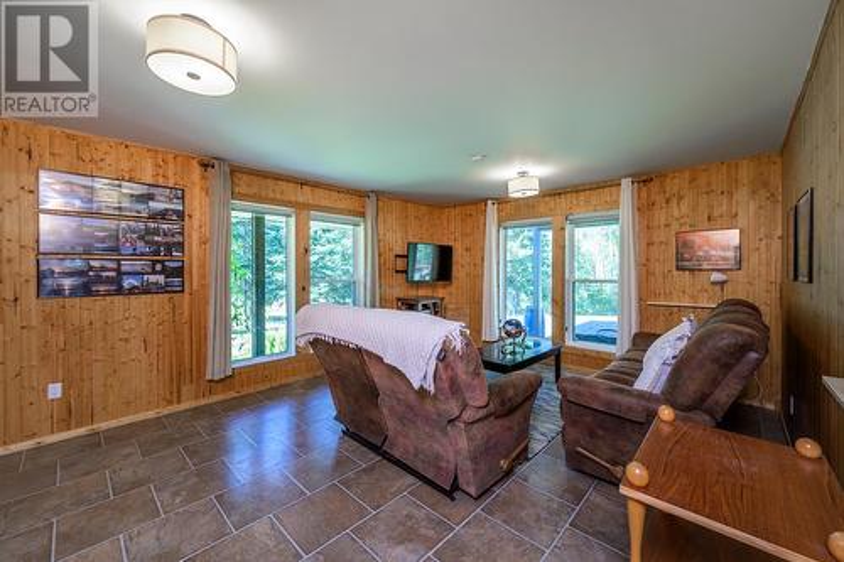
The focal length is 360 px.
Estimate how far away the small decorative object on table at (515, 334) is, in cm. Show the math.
Opposite edges: (512, 318), (512, 355)
True span ≈ 38.5 cm
Span in pixels = 355 − 318 = 37 px
Depth = focal length × true span / span in pixels = 360 × 38.5 / 37 = 374.6 cm
